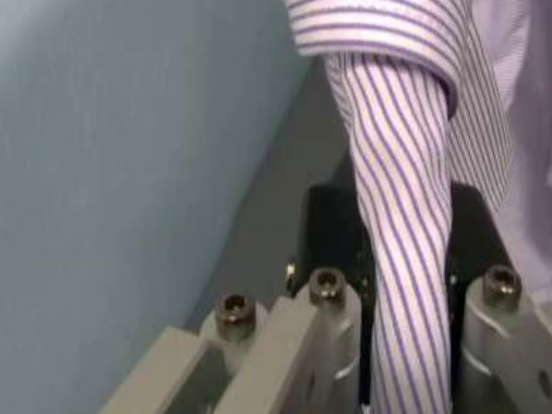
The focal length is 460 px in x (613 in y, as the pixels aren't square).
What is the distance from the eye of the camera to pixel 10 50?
1.681 feet

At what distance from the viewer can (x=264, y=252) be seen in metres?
0.72

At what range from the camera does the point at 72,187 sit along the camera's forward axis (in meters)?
0.57

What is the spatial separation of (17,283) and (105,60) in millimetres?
209

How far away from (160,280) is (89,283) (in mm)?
99

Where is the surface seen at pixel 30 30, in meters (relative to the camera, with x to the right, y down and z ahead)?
(-0.259, -0.142, 0.521)

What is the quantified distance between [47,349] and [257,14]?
0.45 m

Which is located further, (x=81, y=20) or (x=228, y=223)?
(x=228, y=223)

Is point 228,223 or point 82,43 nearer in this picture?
point 82,43

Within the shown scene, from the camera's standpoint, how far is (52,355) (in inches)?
23.06

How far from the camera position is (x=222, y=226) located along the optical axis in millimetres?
748

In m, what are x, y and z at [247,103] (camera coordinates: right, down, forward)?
(-0.043, -0.124, 0.750)

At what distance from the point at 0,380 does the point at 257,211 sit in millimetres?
366

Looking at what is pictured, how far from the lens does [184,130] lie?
2.176ft

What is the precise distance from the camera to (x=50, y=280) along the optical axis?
567 mm

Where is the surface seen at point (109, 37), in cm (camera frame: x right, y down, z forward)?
(-19.4, -15.0, 56.7)

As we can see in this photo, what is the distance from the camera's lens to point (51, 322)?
576 mm

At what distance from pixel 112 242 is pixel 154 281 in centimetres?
8.2

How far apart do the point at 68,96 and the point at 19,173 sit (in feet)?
0.26

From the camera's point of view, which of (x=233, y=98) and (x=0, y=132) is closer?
(x=0, y=132)

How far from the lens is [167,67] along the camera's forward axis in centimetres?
62.8
